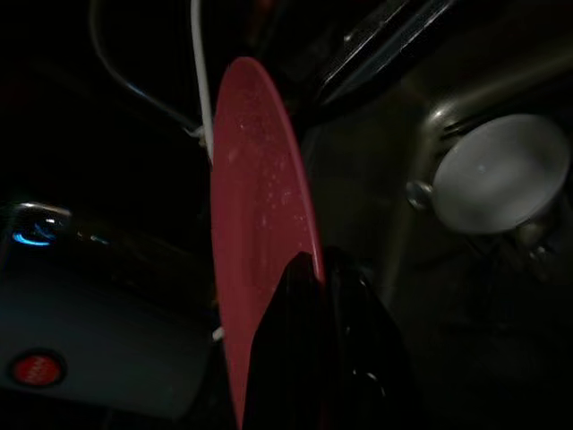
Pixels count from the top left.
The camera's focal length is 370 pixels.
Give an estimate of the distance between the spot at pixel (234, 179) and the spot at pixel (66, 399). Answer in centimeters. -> 29.2 centimeters.
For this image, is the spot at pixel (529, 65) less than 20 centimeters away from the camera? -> No.
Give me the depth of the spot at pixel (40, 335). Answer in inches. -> 12.8 inches.
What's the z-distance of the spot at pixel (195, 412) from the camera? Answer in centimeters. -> 39.7 centimeters.
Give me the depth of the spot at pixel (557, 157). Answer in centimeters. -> 36.4 centimeters.
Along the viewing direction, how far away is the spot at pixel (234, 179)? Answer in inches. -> 8.7 inches.
